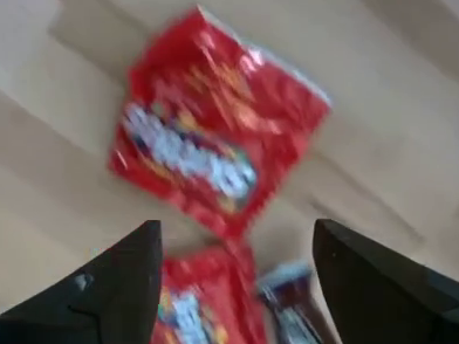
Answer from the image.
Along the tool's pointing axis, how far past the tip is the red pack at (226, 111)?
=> 4.9 centimetres
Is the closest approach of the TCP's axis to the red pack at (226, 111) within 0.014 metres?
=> nope
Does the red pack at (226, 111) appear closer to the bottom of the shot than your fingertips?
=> nope
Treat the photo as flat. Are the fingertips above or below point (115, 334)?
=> above
